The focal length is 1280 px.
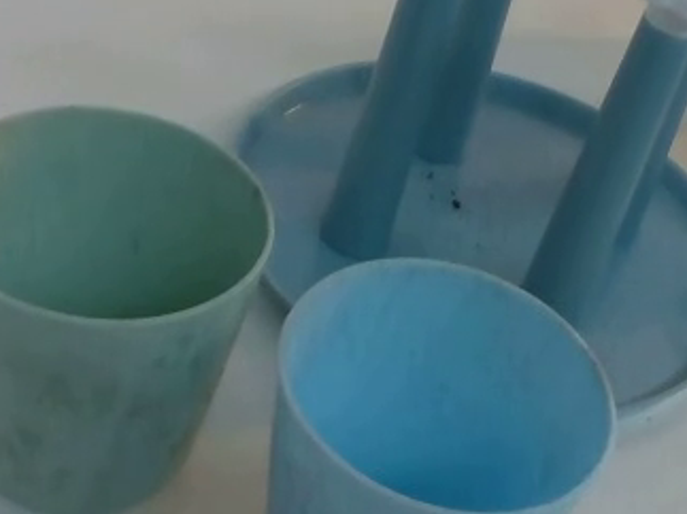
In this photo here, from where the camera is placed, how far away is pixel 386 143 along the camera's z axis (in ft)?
1.381

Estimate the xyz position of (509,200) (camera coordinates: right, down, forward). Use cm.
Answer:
(6.3, -2.2, 48.6)

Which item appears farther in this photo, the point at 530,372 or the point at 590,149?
the point at 590,149

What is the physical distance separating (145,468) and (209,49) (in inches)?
9.41

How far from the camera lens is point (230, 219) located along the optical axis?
342mm

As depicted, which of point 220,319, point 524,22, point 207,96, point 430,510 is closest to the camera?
point 430,510

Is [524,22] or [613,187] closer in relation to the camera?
[613,187]

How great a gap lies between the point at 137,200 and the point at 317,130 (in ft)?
0.495

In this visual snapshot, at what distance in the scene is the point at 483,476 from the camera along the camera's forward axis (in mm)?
333

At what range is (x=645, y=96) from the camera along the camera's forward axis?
35.9 centimetres

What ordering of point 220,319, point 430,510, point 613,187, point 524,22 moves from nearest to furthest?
1. point 430,510
2. point 220,319
3. point 613,187
4. point 524,22

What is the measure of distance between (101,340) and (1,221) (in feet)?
0.207

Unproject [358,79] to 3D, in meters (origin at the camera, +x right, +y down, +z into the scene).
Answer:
(0.006, -0.071, 0.519)

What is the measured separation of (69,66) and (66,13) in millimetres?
37

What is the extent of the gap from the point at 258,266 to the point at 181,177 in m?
0.049

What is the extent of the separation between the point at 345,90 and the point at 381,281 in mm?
211

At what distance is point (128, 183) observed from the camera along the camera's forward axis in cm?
35.3

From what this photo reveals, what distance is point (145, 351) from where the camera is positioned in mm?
296

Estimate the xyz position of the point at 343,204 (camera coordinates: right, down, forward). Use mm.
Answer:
(0, -18, 436)

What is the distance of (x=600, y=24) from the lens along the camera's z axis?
0.608 m

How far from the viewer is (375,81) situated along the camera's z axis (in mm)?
418

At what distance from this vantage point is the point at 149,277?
0.365 m

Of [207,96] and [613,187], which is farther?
[207,96]
